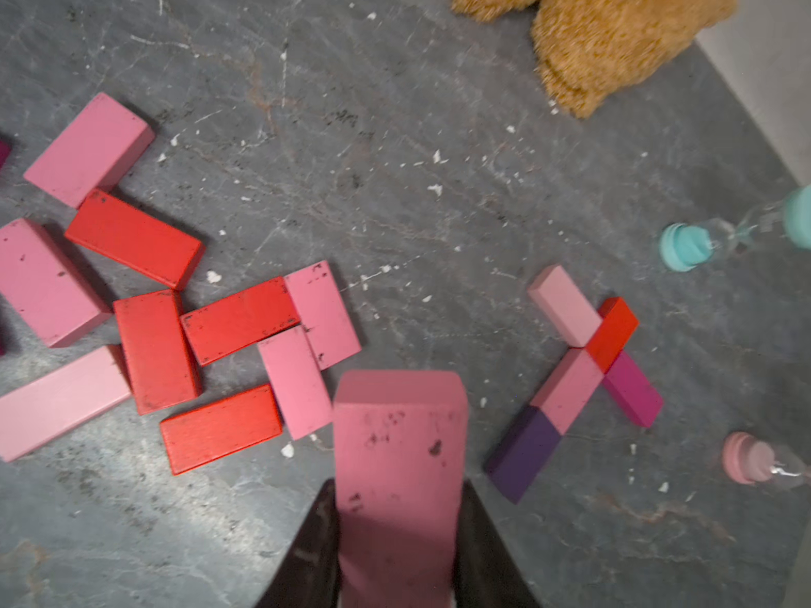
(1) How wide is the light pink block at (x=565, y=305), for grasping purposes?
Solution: Roughly 3cm
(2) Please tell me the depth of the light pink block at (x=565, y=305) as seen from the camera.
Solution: Roughly 28cm
